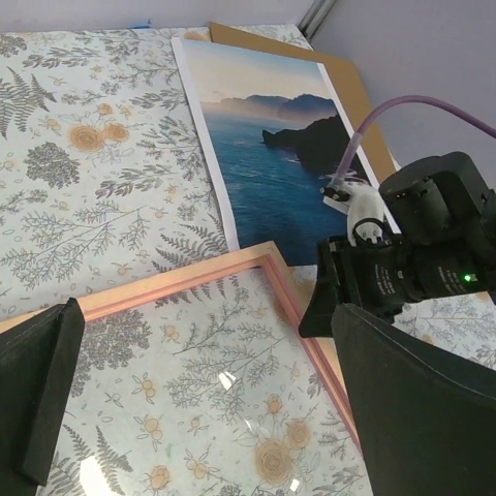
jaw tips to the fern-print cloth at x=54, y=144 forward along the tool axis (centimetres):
34.1
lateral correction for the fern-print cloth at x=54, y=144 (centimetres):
left 18.1
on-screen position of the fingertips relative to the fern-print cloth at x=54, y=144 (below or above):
below
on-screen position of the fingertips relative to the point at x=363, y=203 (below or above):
below
